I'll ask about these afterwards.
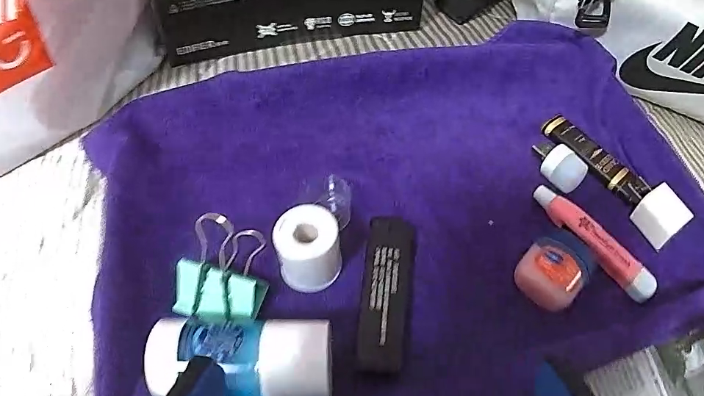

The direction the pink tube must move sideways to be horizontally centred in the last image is left.
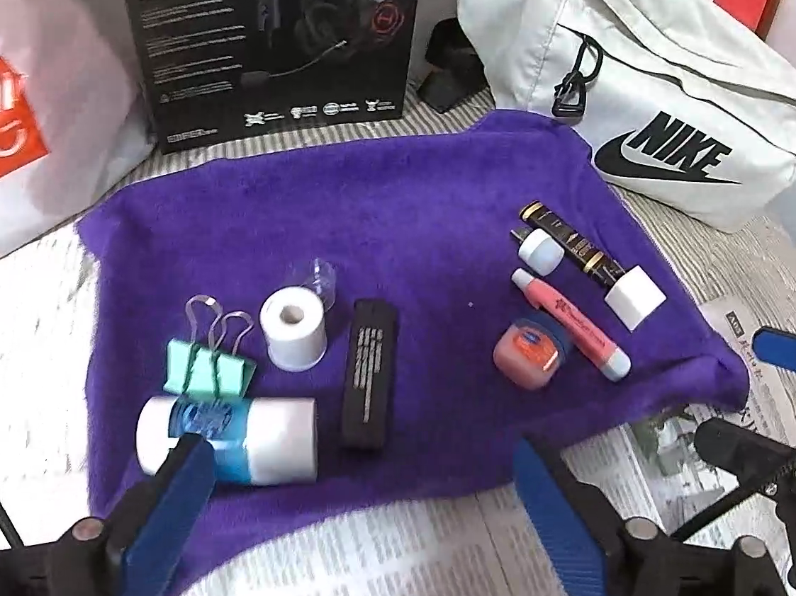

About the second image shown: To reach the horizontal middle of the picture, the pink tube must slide left.
